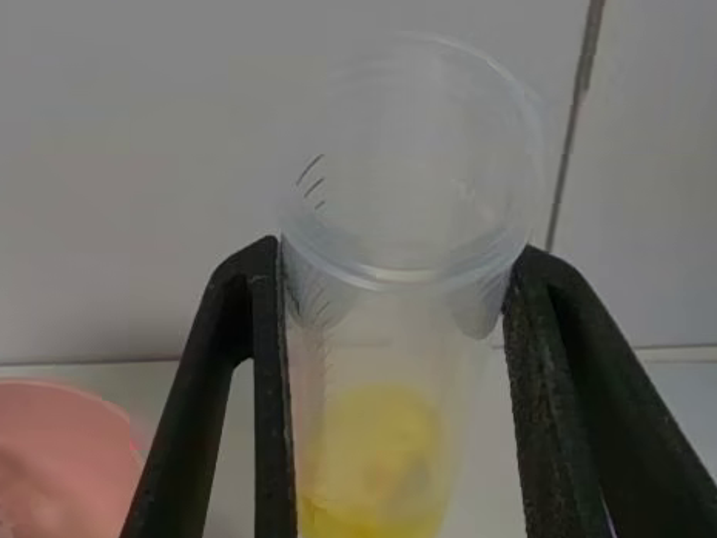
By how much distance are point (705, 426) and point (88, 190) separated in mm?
282

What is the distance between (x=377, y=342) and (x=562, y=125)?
0.27 meters

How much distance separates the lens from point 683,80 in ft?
1.19

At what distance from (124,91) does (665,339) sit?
0.905 feet

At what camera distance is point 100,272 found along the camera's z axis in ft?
1.40

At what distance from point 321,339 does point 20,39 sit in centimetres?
25.4

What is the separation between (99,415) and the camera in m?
0.37

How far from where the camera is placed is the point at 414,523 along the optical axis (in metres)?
0.15

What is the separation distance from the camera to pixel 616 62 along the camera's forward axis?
1.162 feet

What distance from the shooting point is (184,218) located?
1.322 feet

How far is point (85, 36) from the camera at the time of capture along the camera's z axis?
337 mm

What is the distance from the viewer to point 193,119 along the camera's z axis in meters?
0.36

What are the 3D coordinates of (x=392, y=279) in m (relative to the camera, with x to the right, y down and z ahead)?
(0.004, 0.001, 0.113)

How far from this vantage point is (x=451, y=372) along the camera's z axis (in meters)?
0.13

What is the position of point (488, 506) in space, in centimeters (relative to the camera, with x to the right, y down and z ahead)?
(5.4, 10.1, 42.1)

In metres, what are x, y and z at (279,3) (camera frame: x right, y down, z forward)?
(-0.026, -0.087, 0.331)

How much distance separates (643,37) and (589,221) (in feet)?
0.29
